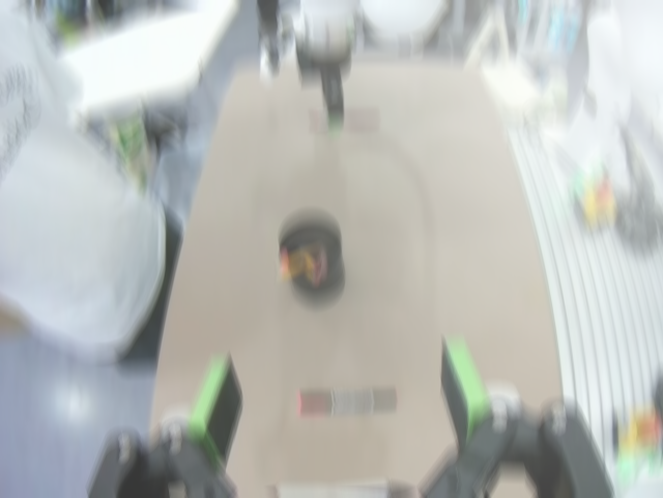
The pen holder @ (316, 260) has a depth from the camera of 48cm.
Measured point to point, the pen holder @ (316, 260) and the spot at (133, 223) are 39cm apart.
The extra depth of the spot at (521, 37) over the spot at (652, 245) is 146cm.
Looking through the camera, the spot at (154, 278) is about 70cm away.
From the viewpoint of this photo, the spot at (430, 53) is 229cm away.
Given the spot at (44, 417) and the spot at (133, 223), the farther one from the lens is the spot at (44, 417).
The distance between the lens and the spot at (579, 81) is 222cm.
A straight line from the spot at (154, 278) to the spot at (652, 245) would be 111cm long.
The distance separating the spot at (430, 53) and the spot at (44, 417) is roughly 321cm.
